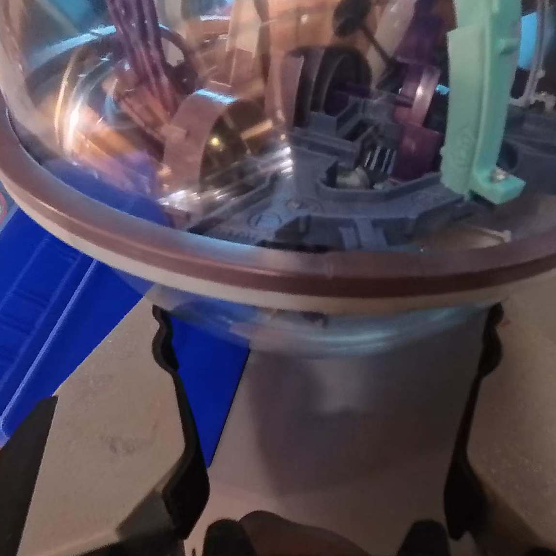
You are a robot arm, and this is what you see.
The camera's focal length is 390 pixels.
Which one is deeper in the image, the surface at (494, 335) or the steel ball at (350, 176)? The surface at (494, 335), by depth.
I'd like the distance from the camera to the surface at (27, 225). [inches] Depth: 13.6 inches.
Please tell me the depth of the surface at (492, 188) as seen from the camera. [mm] Maybe 63 millimetres.
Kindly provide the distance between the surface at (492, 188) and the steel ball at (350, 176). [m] Around 0.024 metres.
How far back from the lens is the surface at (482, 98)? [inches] The depth is 2.4 inches.
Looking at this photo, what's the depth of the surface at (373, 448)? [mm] Roughly 153 millimetres from the viewpoint.
